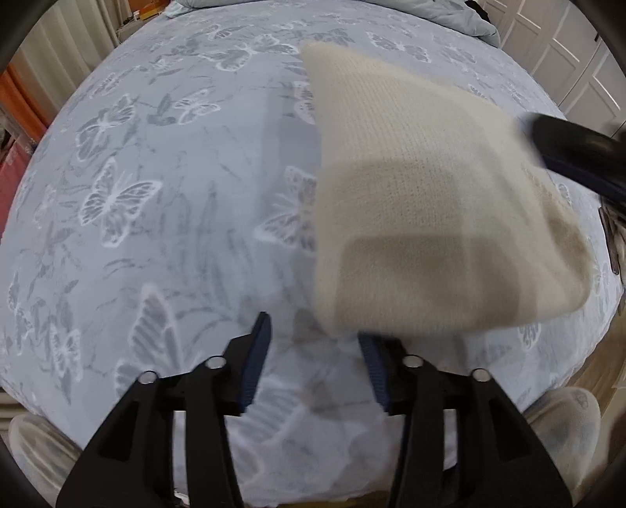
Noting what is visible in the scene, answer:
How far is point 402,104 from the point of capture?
0.357 feet

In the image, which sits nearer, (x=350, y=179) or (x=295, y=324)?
(x=350, y=179)

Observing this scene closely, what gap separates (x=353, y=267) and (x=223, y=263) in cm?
10.0

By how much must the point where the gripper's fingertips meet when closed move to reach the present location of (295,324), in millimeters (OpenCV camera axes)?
(-11, 10, 19)

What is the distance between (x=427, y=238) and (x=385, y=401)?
6.5 cm

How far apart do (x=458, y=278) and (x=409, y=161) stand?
0.182 feet

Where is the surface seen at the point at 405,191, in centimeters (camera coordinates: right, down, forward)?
(3.9, -2.7, 9.5)

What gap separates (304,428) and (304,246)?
4.94 inches

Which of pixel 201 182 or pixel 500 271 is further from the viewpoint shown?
pixel 201 182

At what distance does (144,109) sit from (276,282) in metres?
0.296

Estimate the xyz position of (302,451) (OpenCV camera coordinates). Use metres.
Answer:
(-0.007, 0.132, 0.121)

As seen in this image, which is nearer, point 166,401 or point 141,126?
point 166,401

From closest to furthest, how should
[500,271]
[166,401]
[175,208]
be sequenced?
[166,401] < [500,271] < [175,208]

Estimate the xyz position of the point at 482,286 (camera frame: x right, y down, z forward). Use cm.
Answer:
(7.6, 1.4, 8.8)

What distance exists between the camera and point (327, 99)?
0.130 meters

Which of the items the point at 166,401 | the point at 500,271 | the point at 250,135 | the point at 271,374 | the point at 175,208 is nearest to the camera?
the point at 166,401

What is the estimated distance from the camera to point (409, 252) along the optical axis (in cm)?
9.3

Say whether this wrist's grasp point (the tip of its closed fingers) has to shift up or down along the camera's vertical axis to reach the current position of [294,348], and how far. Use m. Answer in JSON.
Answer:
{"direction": "down", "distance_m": 0.025}

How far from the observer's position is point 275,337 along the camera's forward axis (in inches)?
5.76

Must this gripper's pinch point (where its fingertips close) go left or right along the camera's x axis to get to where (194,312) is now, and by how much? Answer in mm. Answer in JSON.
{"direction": "left", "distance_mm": 80}

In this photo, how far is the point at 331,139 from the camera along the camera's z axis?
0.119m

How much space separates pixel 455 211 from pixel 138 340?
0.702 feet

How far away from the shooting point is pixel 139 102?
0.736 ft

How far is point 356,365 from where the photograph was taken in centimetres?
14.3

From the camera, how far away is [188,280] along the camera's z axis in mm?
155

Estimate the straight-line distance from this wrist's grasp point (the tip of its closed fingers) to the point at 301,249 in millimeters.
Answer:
53

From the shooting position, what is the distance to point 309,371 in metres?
0.140
